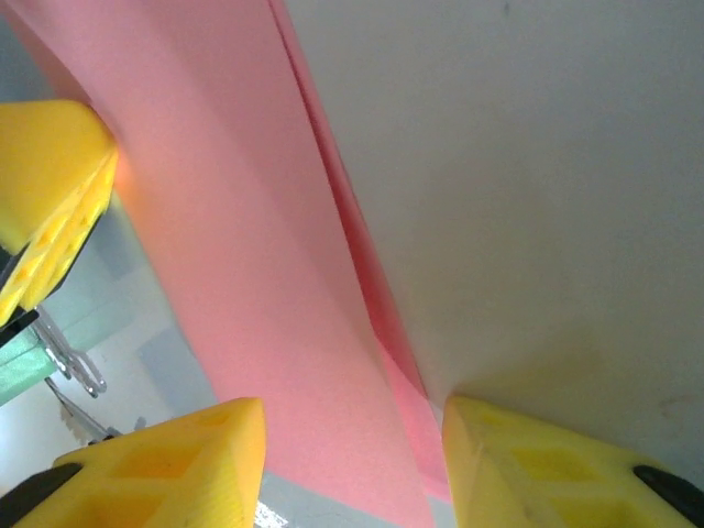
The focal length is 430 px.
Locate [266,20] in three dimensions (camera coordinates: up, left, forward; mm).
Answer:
(40, 14, 70)

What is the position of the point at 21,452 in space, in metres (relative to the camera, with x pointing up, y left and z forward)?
(-0.273, 0.476, 0.621)

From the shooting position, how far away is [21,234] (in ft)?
0.315

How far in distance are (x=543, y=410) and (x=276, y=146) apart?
69mm

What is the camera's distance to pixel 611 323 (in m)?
0.061

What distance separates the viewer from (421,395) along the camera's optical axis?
3.78 inches

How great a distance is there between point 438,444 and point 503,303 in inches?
1.92

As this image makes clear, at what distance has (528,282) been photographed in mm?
65

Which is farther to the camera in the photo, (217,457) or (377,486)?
(377,486)

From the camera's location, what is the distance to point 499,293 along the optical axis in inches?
2.73

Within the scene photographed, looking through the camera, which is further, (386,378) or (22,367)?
(22,367)

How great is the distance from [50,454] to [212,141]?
0.768 meters

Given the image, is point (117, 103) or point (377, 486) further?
point (377, 486)

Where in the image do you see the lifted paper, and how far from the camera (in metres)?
[242, 264], 0.115 metres

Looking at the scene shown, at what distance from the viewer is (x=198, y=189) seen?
109 millimetres

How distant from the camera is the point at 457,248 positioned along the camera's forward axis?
0.070m

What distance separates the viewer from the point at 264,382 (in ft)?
0.479

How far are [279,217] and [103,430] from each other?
1.836 feet
